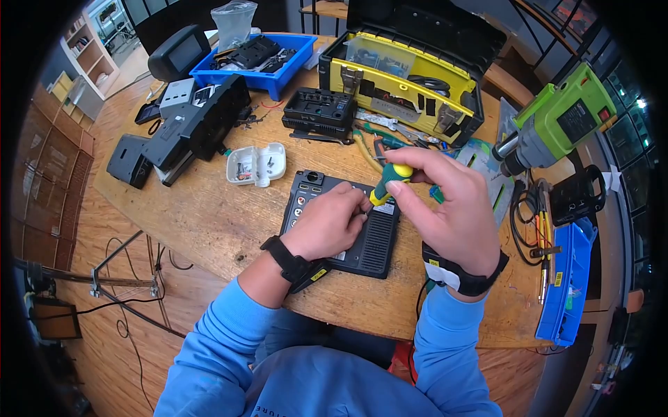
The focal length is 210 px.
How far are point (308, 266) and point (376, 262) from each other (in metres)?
0.121

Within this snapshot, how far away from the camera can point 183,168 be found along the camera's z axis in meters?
0.390

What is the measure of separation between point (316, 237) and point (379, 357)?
1.596ft

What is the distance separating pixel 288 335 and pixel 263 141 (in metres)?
0.497

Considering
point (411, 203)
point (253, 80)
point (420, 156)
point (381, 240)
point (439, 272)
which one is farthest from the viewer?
point (253, 80)

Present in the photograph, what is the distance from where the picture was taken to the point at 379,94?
386 mm

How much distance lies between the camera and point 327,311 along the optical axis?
34.5 cm

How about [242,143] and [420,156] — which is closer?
[420,156]

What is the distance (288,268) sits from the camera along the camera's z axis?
0.811 ft

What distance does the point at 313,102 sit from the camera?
41.5cm

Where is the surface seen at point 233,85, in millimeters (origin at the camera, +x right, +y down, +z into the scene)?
(-223, -284, 359)

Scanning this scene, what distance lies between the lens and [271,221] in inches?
14.92

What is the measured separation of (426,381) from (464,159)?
0.435m

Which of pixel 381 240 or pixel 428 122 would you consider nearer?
pixel 381 240

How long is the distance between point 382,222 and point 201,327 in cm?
32.3

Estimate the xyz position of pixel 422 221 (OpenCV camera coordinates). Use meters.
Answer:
(0.080, 0.004, 0.189)

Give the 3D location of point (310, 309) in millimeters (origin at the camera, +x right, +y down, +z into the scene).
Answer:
(-46, 163, 346)

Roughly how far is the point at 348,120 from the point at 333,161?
3.60 inches

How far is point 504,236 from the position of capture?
1.288 ft

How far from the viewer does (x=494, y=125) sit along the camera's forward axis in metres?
0.484

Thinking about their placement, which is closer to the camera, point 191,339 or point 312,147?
point 191,339

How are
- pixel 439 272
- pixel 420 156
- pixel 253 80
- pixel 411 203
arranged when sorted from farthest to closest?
pixel 253 80 → pixel 439 272 → pixel 411 203 → pixel 420 156

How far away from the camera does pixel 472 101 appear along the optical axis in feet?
1.248
